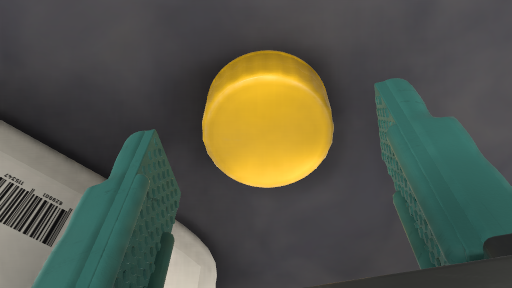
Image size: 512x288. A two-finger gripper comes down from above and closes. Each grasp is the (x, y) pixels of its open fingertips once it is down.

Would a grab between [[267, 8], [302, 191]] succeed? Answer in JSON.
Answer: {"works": true}

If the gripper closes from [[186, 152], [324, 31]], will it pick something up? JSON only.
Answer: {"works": true}

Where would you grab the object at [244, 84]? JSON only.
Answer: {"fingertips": [[178, 116], [357, 110]]}

